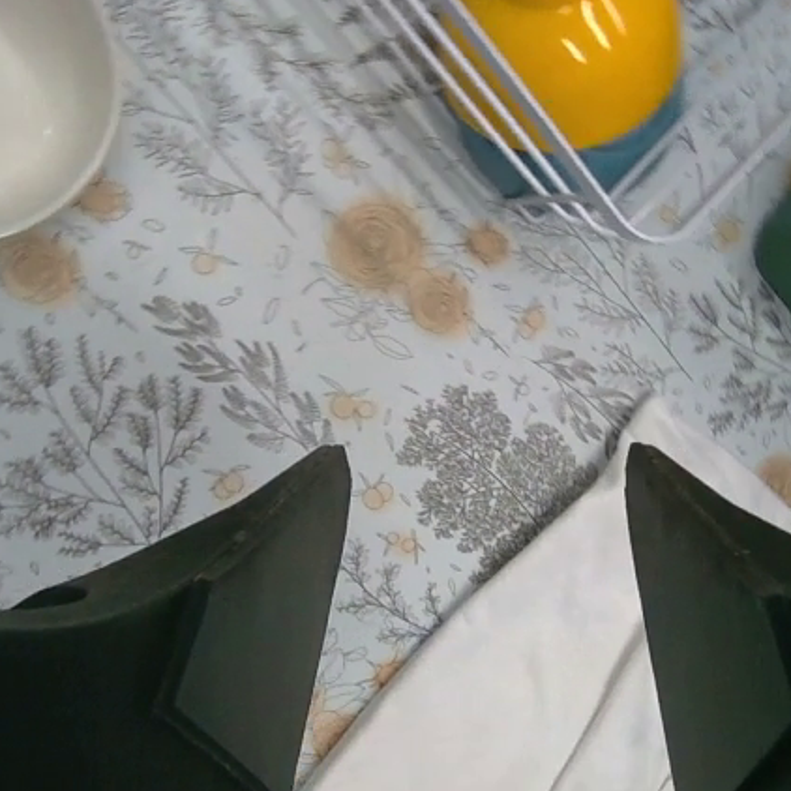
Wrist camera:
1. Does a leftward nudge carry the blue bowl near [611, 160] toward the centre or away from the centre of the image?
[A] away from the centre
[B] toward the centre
B
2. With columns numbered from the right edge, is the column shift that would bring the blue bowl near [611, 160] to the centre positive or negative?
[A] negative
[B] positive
B
